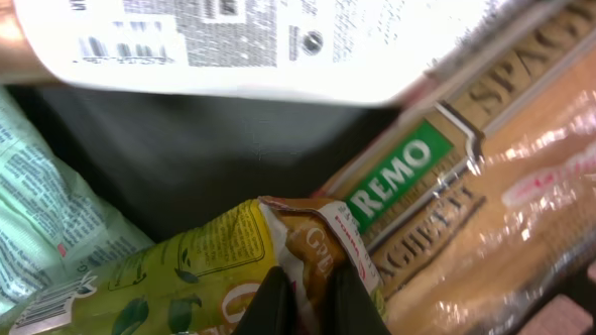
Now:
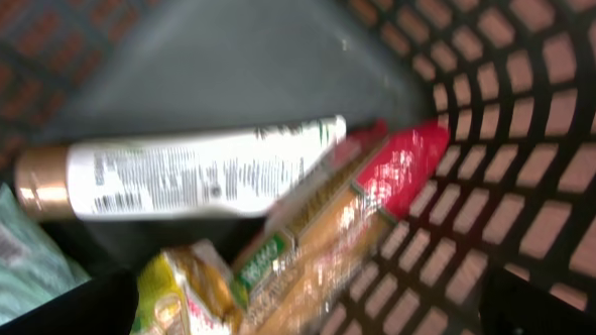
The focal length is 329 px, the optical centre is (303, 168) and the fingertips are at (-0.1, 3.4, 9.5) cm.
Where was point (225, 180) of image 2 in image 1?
[333, 14]
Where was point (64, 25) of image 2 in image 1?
out of view
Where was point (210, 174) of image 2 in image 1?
out of view
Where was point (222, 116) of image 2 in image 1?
out of view
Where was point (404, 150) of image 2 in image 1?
out of view
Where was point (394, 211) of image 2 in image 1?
out of view
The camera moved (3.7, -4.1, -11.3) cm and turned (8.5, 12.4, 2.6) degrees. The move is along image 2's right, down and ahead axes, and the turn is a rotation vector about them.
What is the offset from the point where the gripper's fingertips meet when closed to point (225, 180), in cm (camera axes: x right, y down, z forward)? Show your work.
In image 1: (333, 14)
Lens distortion: small
With the camera's turn undone = (333, 14) rotated by (-8.5, -12.4, -2.6) degrees = (256, 70)
Disparity in y = 70 − 180 = -110 px
Pixels from centre = 70 − 168 = -98 px
Depth = (focal length × move down − pixels from centre × move ahead) / disparity = (329 × (-4.1) − (-98) × (-11.3)) / (-110) = (-1348.9 − 1107.4) / (-110) = -2456.3 / (-110) = 22.3 cm
Right of the camera = (x − centre x) × depth / focal length = (225 − 303) × 22.3 / 329 = -5.3 cm
Down from the camera = (y − centre y) × depth / focal length = (180 − 168) × 22.3 / 329 = 0.8 cm
Offset = (right, down, depth) − fingertips = (-5.3, 0.8, 22.3) − (-0.1, 3.4, 9.5) = (-5.2, -2.6, 12.8) cm
Would the fingertips close on that exact spot? no
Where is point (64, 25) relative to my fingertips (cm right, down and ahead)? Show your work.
In image 1: out of view, so can't triangulate
Depth ≈ 18.1 cm
Right of the camera ≈ -13.4 cm
Down from the camera ≈ -8.0 cm
Offset = (right, down, depth) − fingertips = (-13.4, -8.0, 18.1) − (-0.1, 3.4, 9.5) = (-13.3, -11.4, 8.6) cm
Would the fingertips close on that exact spot? no
